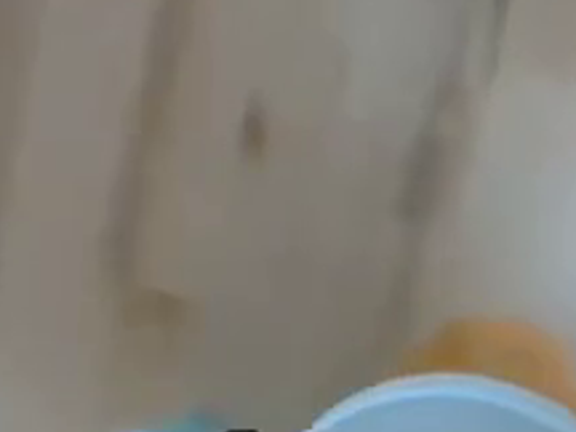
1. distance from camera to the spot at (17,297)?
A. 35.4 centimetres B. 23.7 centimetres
A
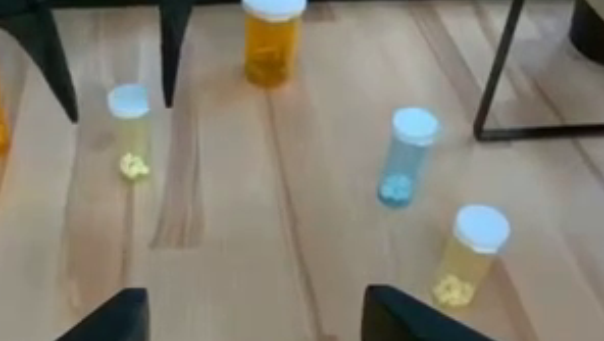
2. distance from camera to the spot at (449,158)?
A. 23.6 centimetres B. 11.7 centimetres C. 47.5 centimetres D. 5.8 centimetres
C
